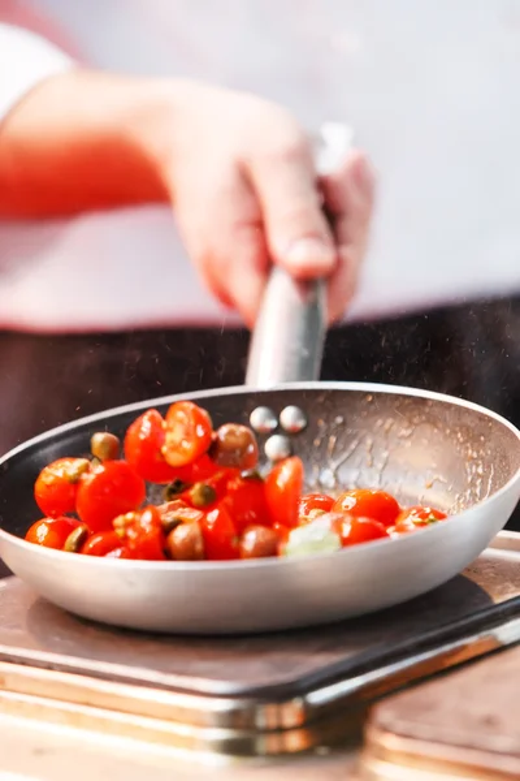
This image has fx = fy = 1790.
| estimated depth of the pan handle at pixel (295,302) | 38 inches |
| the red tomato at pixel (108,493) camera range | 30 inches |
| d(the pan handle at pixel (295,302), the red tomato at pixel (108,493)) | 9 inches |
